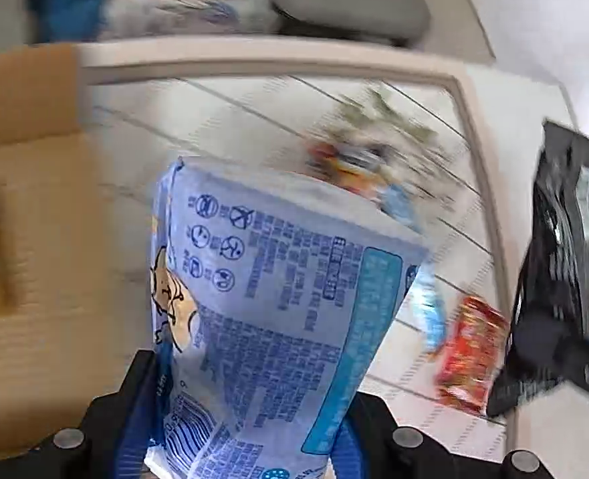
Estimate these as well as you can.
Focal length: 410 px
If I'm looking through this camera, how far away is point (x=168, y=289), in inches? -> 3.6 inches
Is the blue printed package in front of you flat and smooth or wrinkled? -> Wrinkled
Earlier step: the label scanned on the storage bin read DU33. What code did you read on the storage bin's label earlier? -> The storage bin's label read DU33.
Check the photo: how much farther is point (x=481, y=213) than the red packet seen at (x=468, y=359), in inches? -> 2.4 inches
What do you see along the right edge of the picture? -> It is a shiny black plastic bag or wrapper.
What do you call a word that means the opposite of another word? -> An antonym
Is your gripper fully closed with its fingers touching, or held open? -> Held open around a package
